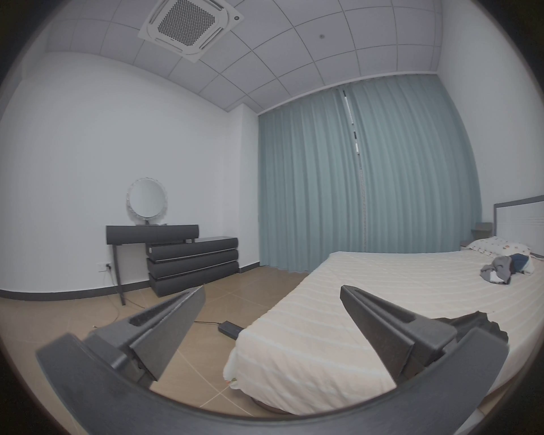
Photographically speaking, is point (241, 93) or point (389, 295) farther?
point (241, 93)

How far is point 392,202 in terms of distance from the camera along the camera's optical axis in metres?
1.445

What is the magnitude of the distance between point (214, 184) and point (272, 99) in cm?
182.7

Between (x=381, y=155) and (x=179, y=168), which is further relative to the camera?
(x=179, y=168)

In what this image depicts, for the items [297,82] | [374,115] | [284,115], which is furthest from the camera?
[284,115]

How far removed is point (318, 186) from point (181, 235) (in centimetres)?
184.5

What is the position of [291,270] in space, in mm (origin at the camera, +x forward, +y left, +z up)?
(2183, -319, -804)

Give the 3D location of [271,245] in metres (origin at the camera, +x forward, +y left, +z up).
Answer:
(2.404, -0.006, -0.465)

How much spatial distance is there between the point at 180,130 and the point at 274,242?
224.1cm

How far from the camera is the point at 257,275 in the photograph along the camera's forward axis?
6.639 feet

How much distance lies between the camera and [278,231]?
2.320 m

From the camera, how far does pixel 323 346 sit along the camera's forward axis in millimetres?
309

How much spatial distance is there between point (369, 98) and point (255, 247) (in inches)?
116.17

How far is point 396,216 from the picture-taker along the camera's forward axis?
1420 mm

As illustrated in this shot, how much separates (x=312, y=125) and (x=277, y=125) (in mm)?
684

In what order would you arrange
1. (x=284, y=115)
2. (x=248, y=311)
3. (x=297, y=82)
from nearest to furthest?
(x=248, y=311), (x=297, y=82), (x=284, y=115)

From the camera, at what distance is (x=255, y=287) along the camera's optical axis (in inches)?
64.40

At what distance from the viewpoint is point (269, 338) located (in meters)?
0.353

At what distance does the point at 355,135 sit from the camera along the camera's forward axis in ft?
5.483

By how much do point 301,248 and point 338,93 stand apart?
246.7cm

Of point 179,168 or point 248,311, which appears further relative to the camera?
point 179,168

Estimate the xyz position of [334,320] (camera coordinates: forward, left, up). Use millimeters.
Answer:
(422, -222, -355)

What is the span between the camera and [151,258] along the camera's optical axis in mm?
1235
